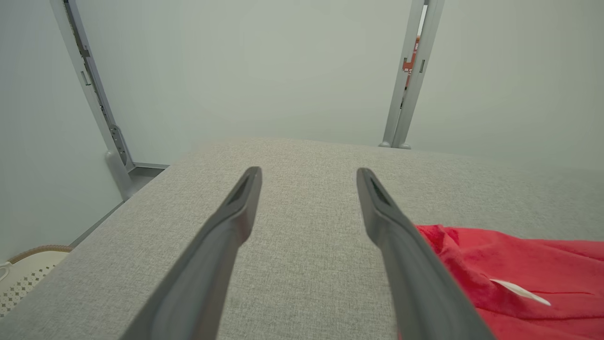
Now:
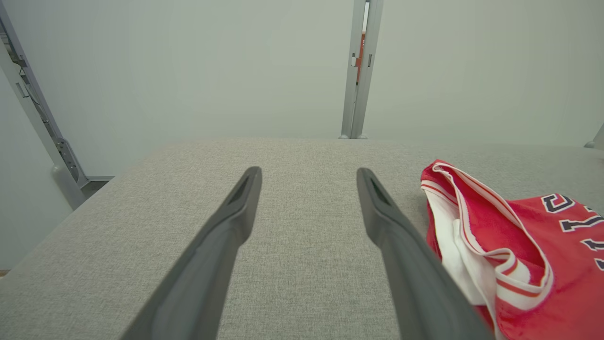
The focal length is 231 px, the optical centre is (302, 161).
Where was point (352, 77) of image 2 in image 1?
[401, 82]
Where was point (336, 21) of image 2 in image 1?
[390, 24]
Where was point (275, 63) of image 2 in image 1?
[322, 65]
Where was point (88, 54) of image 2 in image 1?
[145, 48]
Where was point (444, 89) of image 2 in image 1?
[502, 100]
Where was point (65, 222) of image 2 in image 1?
[121, 210]
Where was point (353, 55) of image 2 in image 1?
[404, 59]
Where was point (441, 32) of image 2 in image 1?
[505, 39]
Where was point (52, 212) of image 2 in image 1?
[102, 195]
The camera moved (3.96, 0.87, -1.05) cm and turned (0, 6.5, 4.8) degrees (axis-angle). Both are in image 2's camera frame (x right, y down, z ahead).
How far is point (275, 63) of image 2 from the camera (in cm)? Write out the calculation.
In image 1: (322, 65)
Lens distortion: small
With the camera's turn undone = (322, 65) rotated by (0, -6.5, -4.8) degrees = (288, 65)
Disparity in x = 288 - 275 = 13 px
Pixels from centre = 288 - 302 = -14 px
Depth = (focal length · move right - pixels from centre · move ahead) / disparity = (231 · 3.96 - (-14) · (-1.05)) / 13 = (914.76 - 14.7) / 13 = 900.06 / 13 = 69.2 cm
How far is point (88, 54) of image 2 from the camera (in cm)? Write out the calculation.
In image 1: (145, 48)
Lens distortion: too large to triangulate
Depth by eye ≈ 64.9 cm
